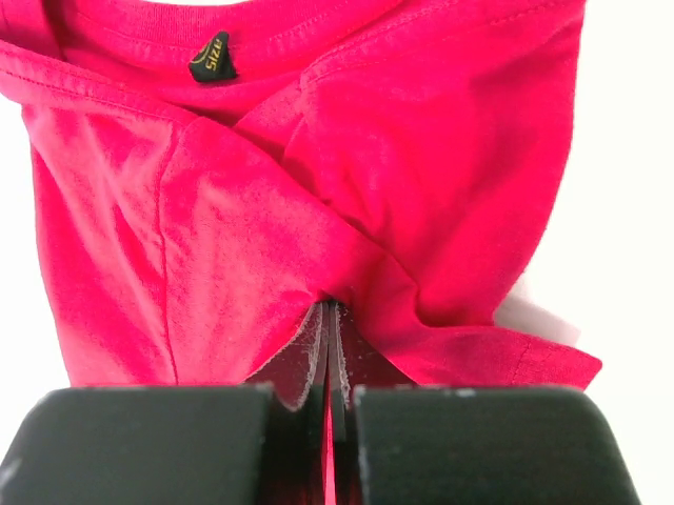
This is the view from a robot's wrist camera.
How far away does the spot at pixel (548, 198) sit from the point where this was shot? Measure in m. About 0.124m.
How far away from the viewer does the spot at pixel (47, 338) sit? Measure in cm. 21.9cm or so.
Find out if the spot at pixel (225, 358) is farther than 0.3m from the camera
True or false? False
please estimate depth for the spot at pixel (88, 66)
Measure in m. Looks like 0.166m.
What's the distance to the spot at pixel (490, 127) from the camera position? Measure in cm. Looks like 12.7cm.
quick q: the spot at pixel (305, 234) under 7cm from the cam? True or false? False
